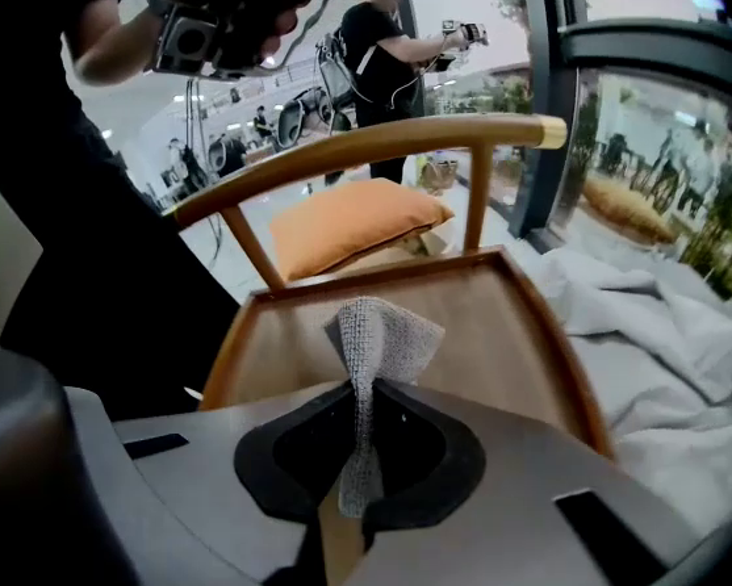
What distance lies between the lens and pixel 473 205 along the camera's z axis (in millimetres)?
165

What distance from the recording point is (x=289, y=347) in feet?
0.576

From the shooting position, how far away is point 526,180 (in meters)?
0.500

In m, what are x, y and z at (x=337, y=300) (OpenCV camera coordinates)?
(-0.030, 0.008, 0.204)

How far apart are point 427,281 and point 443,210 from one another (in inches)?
18.75

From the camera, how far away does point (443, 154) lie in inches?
38.56

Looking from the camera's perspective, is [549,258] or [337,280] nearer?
[337,280]

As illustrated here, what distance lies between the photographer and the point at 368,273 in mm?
203

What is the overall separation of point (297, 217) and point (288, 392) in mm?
584

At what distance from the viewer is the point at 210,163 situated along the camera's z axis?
2.592 m

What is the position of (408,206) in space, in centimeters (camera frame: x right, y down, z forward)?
(12.3, -25.1, 54.4)

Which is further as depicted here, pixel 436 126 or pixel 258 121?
pixel 258 121

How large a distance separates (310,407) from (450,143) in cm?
18.9

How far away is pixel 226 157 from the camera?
261.0 centimetres

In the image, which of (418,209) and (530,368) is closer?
(530,368)

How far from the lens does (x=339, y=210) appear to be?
566 mm

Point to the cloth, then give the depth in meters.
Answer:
(368, 338), 0.107 meters

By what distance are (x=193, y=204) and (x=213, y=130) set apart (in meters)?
4.258
